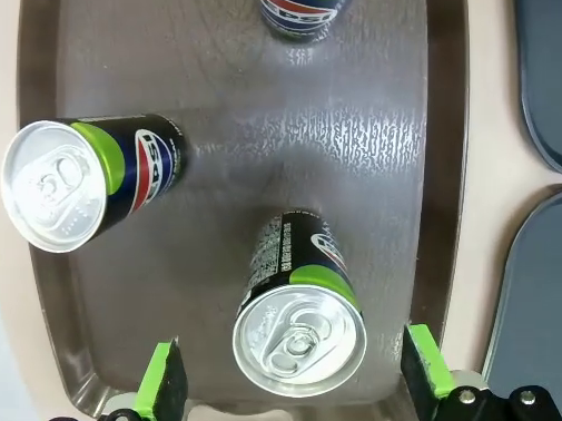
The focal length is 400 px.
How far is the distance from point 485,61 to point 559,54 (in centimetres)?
6.5

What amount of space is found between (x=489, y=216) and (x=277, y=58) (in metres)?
0.179

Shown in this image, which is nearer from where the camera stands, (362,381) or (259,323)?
(259,323)

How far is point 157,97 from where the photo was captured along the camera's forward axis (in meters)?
0.241

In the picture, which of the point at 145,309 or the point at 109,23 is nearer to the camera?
the point at 109,23

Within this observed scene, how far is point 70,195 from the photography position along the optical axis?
0.450 feet

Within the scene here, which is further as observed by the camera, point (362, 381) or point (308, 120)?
point (362, 381)

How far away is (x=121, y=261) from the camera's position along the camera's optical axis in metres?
0.269

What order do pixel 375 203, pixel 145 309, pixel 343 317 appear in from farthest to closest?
pixel 145 309 > pixel 375 203 > pixel 343 317

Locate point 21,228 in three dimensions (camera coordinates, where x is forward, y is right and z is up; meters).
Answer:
(0.140, -0.105, -0.006)

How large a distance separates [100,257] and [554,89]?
349mm

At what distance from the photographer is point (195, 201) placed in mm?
257

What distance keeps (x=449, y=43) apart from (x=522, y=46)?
6.1cm

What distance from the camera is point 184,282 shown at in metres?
0.271

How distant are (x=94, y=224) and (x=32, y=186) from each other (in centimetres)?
3.1

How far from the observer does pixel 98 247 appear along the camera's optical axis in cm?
26.7

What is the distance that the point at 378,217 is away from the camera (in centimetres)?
25.7

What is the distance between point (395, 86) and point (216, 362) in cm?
23.3

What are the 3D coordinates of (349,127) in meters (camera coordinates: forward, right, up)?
(0.244, 0.043, 0.052)

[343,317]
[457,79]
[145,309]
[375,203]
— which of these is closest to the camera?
[343,317]

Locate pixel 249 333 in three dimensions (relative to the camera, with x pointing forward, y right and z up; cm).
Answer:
(14.7, -1.2, -4.7)

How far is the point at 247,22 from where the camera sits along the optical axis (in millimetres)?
229

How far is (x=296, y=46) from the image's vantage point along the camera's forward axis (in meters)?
0.232
